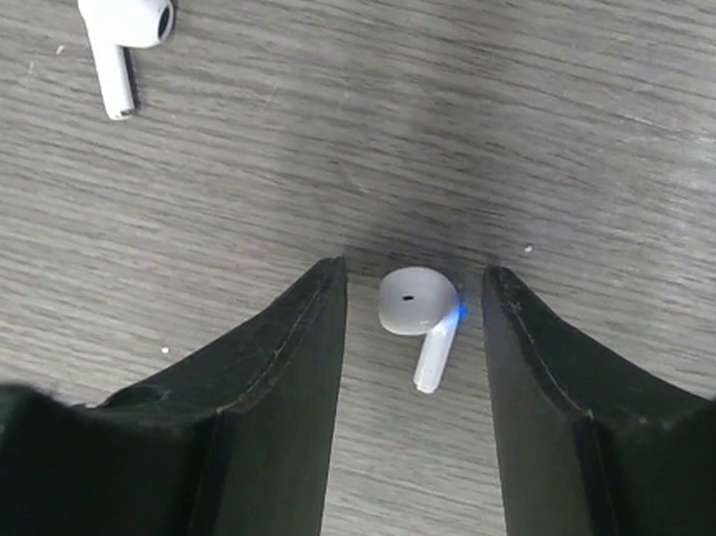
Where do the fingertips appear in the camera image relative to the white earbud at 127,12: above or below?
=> below
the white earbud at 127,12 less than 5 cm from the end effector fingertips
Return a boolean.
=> false
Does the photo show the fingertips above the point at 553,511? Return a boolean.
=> true
